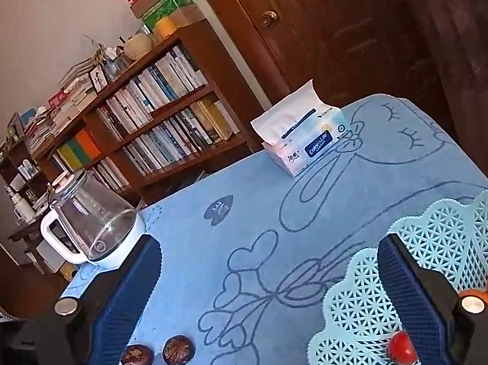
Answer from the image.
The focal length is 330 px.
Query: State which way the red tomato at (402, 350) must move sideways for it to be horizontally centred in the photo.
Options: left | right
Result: left
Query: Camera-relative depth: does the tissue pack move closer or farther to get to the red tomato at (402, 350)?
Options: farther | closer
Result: closer
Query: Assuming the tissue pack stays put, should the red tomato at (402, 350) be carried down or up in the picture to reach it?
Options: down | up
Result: up
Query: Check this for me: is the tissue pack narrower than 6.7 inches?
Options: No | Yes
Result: Yes
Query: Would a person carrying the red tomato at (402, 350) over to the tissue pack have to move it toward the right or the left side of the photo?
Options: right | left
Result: left
